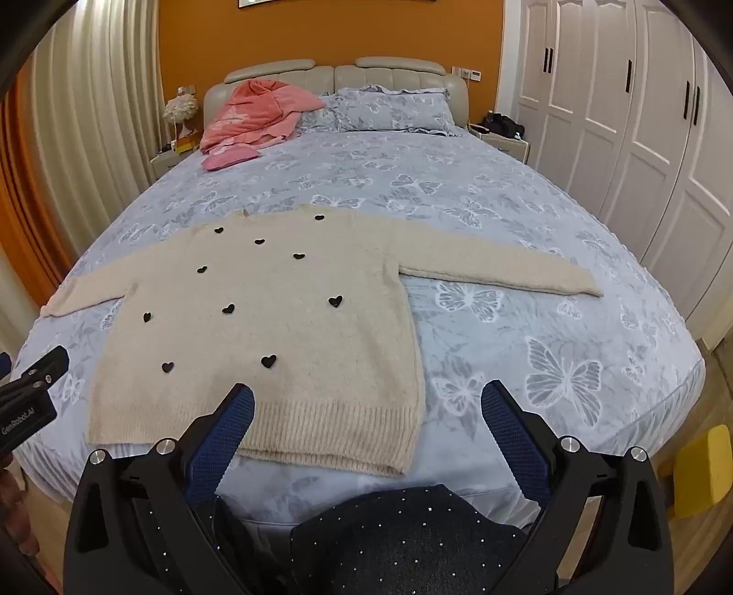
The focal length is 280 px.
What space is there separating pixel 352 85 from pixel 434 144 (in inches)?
32.97

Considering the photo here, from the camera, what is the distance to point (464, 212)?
62.4cm

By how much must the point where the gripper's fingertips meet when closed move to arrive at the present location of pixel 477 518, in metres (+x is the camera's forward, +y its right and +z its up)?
(0.022, 0.078, -0.116)

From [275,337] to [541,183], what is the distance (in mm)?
1082

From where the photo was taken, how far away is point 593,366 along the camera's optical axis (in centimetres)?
31.8

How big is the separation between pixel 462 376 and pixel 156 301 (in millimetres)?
489

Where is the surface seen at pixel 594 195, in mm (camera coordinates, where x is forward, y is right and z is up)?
(1206, 1366, 678)

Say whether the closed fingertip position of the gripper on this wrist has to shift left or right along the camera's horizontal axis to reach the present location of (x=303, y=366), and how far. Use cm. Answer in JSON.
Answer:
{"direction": "left", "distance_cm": 7.6}

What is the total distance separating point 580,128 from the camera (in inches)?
44.76

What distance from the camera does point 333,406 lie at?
28.4 cm

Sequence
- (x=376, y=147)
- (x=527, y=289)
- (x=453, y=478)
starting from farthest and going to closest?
(x=376, y=147), (x=527, y=289), (x=453, y=478)

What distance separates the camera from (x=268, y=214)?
1.939 ft

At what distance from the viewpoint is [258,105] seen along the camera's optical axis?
1.170 meters

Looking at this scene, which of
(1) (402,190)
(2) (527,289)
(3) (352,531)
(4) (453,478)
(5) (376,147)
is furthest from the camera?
(5) (376,147)

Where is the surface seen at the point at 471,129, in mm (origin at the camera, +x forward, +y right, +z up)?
(1704, 762, 1325)

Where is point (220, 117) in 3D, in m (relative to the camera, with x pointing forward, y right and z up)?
(1.206, -0.863, 1.105)

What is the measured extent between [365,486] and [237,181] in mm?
916

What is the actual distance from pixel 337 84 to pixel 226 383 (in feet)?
6.251

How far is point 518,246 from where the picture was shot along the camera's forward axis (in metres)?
0.523

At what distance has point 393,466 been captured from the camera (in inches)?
9.09

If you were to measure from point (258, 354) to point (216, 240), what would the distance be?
32.0 centimetres

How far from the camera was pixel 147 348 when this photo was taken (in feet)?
1.051

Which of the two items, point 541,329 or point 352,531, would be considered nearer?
point 352,531

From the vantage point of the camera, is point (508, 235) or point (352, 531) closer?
point (352, 531)

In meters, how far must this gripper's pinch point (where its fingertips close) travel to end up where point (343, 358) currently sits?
0.202

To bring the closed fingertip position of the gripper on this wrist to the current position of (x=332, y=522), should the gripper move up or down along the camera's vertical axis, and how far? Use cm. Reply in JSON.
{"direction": "down", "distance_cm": 13.9}

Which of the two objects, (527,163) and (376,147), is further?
(527,163)
